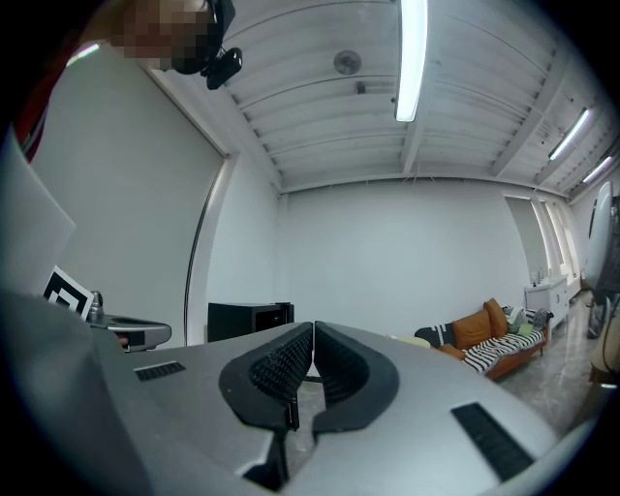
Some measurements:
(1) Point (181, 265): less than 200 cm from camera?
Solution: Yes.
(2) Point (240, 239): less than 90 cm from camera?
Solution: No.
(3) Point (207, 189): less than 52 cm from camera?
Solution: No.
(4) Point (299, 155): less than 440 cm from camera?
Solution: Yes.
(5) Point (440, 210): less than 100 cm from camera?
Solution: No.
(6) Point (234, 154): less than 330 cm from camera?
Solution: Yes.
